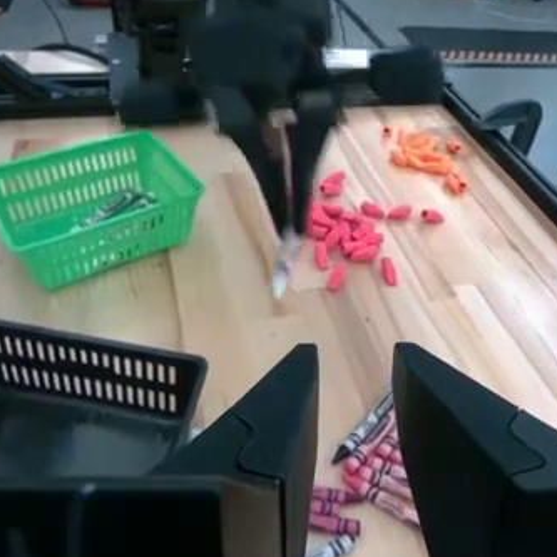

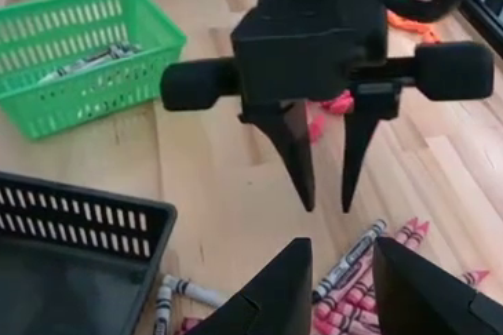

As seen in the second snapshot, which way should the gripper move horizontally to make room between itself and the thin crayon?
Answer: left
